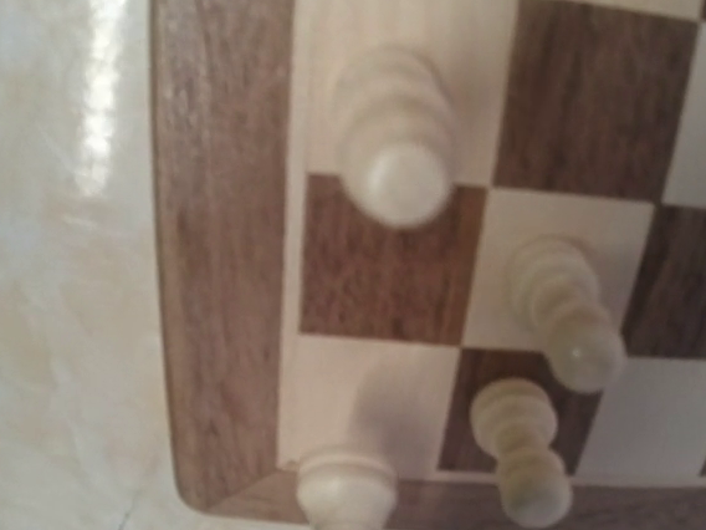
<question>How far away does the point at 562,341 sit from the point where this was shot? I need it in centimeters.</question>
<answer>8.7 centimeters</answer>
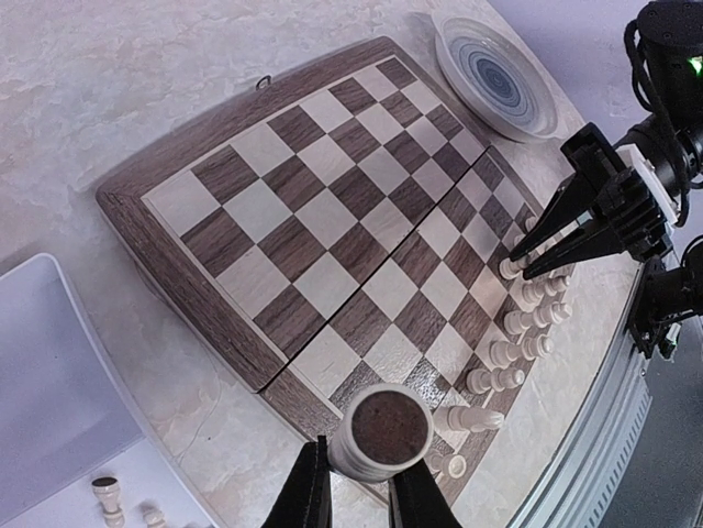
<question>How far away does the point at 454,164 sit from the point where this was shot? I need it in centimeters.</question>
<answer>29.9 centimeters</answer>
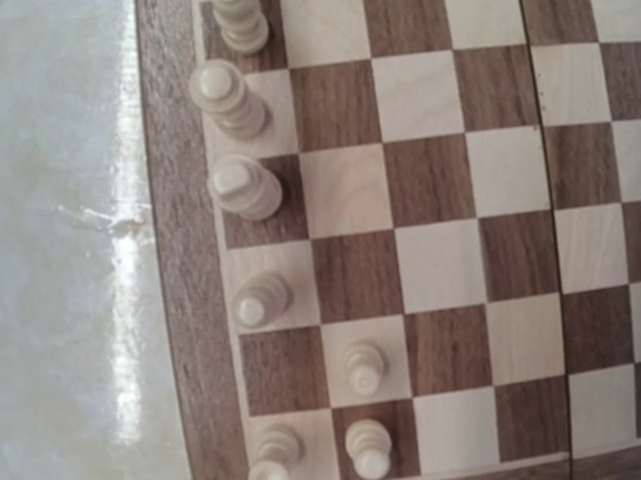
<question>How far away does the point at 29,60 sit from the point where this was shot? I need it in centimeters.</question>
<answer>22.6 centimeters</answer>
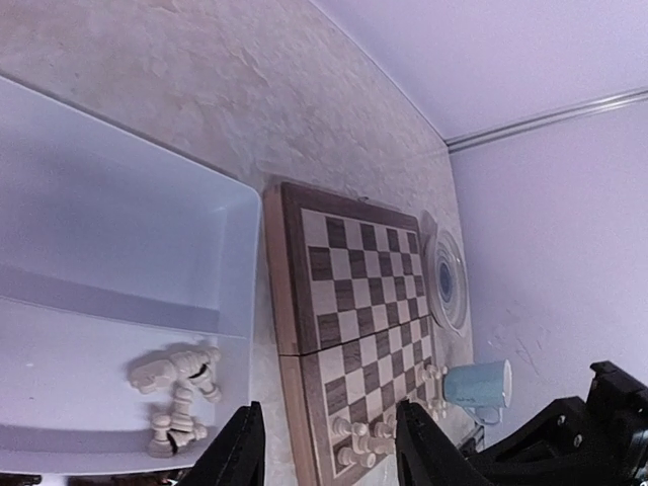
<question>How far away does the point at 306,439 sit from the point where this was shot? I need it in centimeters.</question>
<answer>26.5 centimeters</answer>
